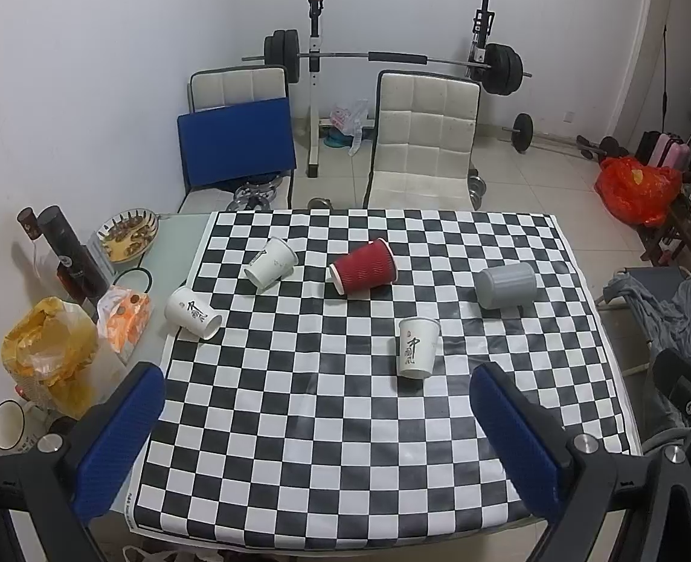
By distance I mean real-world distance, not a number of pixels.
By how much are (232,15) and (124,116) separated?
141.6cm

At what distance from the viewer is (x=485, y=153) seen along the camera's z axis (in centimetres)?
245.5

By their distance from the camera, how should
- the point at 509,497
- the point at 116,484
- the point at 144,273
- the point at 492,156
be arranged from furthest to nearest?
1. the point at 492,156
2. the point at 144,273
3. the point at 509,497
4. the point at 116,484

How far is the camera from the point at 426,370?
0.582 m

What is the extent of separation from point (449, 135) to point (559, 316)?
3.071ft

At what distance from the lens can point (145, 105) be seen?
0.957m

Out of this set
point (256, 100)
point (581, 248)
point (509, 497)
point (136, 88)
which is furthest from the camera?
point (581, 248)

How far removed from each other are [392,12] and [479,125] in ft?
3.686

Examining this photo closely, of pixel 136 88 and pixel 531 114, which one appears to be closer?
pixel 136 88

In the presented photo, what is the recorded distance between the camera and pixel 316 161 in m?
2.226

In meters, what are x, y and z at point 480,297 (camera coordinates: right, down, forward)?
(0.272, 0.035, 0.715)

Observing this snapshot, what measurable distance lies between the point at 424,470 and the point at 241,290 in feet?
1.576

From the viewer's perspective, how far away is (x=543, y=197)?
218.2cm

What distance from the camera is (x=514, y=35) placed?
6.466ft

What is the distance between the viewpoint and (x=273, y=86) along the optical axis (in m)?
1.317

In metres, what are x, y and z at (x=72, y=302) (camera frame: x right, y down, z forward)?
(-0.546, 0.053, 0.602)

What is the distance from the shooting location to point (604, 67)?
206.6cm

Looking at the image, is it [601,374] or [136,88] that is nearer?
[601,374]

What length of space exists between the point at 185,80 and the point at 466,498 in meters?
1.599

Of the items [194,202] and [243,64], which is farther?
[243,64]

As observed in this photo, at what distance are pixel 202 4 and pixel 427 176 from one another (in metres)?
1.302

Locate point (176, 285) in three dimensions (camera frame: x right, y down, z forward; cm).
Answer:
(-35.5, 1.3, 72.9)

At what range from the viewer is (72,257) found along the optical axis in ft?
1.765
